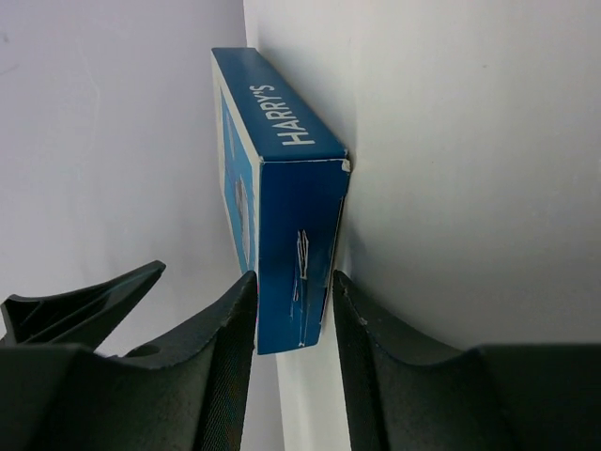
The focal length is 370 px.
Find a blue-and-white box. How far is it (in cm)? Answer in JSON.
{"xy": [285, 166], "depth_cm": 12.4}
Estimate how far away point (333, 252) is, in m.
0.15
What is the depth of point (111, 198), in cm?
37.6
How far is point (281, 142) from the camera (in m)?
0.13
